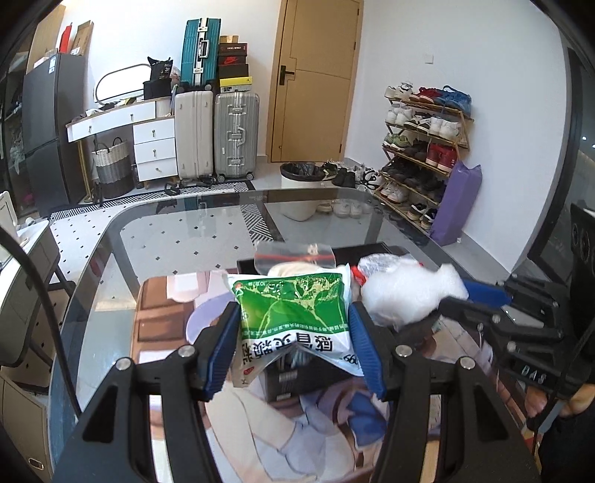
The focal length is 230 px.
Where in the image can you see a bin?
(301, 185)

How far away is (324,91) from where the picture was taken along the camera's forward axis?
1.982 m

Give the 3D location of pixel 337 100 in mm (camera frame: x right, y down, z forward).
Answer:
(444, -1594, 2085)

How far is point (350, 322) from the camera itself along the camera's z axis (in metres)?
0.115

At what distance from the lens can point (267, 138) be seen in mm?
2132

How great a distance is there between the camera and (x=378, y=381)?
67mm

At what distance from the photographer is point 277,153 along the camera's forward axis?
2268 mm

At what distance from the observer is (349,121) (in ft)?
7.488

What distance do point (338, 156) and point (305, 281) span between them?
8.748 ft

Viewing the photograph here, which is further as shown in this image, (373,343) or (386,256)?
(386,256)

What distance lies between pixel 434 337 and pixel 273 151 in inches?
91.77

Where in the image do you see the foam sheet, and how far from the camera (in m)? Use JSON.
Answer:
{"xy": [405, 293], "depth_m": 0.147}

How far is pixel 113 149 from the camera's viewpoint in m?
1.238

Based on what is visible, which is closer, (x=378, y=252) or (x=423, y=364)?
(x=423, y=364)

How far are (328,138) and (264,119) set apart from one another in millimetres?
764

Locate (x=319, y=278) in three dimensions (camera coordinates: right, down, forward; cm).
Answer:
(1.4, 1.9, 13.4)

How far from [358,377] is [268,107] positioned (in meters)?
2.315

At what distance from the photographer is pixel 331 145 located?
7.880 ft

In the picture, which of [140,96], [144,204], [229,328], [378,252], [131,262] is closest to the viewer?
[229,328]

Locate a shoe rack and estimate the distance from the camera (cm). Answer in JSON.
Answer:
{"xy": [420, 148], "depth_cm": 135.9}
